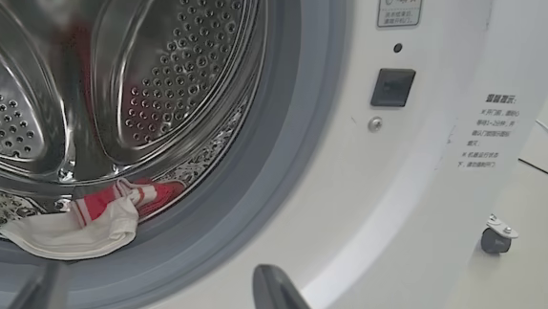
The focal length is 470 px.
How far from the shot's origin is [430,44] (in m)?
0.303

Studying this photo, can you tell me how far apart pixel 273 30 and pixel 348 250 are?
15.8cm

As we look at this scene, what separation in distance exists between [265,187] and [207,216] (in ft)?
0.146

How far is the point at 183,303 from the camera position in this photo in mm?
329

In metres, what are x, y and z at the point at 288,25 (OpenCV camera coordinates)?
(0.007, -0.070, 0.279)

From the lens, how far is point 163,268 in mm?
320

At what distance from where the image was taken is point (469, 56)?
30.0cm

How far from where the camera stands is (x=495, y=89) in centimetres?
31.5

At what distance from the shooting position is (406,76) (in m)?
0.309

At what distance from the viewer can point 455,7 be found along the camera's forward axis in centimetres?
29.4

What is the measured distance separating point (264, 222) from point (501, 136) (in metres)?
0.157

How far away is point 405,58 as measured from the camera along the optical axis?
0.306m

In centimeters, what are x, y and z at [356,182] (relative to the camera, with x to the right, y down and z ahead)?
(5.3, 2.0, 32.9)

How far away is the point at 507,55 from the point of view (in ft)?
1.005

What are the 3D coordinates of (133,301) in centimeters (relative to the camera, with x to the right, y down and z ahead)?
(-10.1, 10.7, 32.0)
